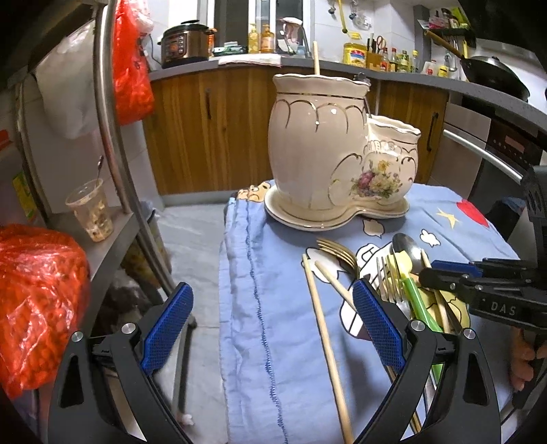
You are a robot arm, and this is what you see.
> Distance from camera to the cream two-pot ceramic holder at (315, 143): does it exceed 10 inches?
no
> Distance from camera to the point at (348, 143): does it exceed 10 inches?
no
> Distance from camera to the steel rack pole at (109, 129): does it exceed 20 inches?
no
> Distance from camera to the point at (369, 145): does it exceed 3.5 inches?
yes
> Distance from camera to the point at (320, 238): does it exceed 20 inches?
no
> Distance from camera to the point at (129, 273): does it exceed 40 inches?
no
